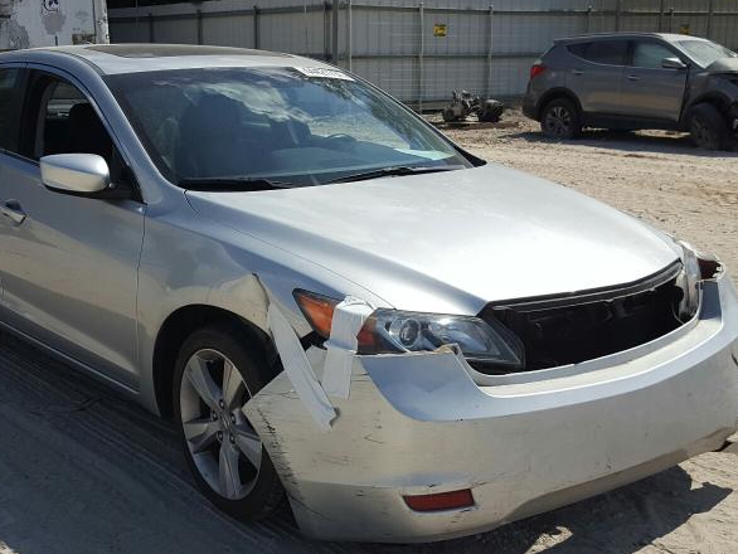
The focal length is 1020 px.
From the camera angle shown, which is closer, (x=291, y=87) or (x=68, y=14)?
(x=291, y=87)

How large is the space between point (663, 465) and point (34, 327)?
2824 mm

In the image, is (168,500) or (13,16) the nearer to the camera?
(168,500)

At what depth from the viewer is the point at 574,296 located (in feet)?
10.8

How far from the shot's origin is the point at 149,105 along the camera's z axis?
4.30 m

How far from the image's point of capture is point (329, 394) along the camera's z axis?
3.10 m

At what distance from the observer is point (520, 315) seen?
323 cm

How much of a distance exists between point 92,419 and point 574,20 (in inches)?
850

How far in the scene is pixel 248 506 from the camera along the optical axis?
3.56m

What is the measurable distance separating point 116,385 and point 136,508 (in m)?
0.59

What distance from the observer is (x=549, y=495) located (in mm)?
3191

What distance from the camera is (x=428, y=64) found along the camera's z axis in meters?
21.8

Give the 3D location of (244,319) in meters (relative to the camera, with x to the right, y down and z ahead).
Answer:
(-0.42, 0.14, 3.44)

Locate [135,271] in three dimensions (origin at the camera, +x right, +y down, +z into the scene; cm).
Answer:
(-89, -2, 389)

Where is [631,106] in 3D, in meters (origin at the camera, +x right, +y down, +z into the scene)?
(4.08, -2.66, 16.09)

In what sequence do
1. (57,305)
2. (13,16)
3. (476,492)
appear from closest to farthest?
1. (476,492)
2. (57,305)
3. (13,16)

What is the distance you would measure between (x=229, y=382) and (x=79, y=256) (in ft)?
3.46

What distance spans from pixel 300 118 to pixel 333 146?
21 centimetres

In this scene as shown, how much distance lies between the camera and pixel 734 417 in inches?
146

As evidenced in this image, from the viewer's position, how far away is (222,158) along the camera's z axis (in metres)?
4.15

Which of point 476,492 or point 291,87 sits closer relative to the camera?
point 476,492

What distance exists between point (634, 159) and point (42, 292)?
440 inches

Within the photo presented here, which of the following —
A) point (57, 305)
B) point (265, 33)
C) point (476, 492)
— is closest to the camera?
point (476, 492)
